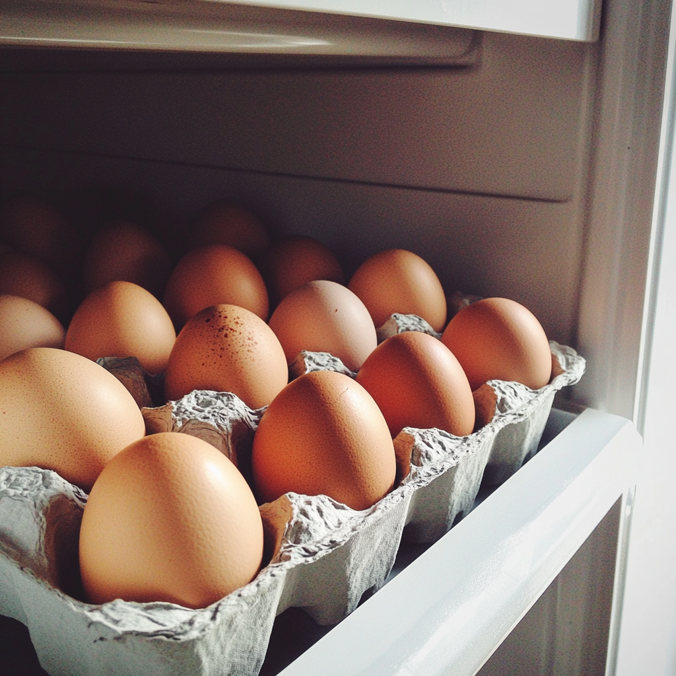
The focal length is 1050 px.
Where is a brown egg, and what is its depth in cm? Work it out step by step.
Location: (169, 525)
Edge pixels: (80, 552), (254, 501)
Apparent size = √((254 − 80)² + (552 − 501)²) = 181 px
Physical size ≈ 4.4 cm
Depth = focal length × physical size / apparent size = 1050 × 4.4 / 181 = 25.5 cm
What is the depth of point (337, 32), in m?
0.330
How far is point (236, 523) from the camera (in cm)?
26.0
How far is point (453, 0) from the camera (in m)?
0.297
